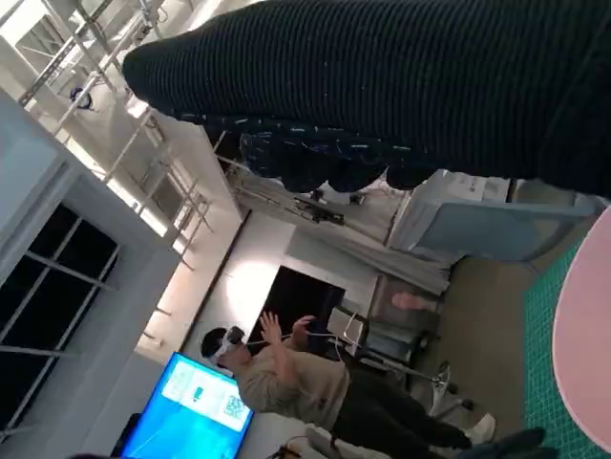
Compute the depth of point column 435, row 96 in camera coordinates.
6.7 cm
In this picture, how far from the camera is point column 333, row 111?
7.5 cm
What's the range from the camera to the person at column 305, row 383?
164.0 cm
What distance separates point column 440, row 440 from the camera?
177.1 cm
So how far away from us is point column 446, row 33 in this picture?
6.5 cm
